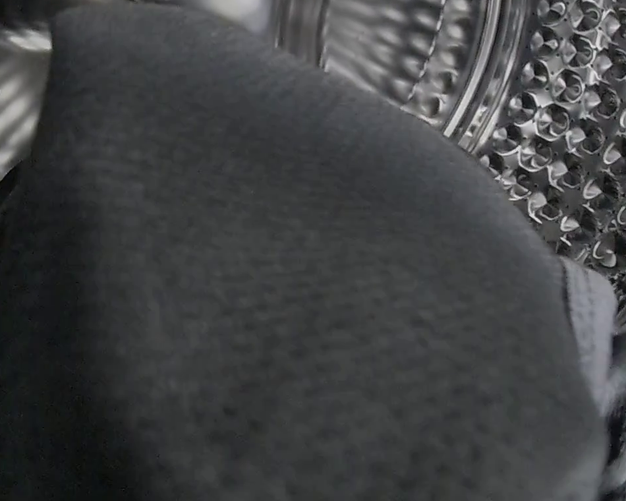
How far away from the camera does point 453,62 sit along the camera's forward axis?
26.9cm

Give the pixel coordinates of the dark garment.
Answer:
(271,376)

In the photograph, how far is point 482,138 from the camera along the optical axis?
29.1cm

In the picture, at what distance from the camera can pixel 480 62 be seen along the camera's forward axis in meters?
0.262

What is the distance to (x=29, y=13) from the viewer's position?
0.110m

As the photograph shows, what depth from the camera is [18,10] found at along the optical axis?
107mm

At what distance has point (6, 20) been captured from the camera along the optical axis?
0.107 meters

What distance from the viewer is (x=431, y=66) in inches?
10.53
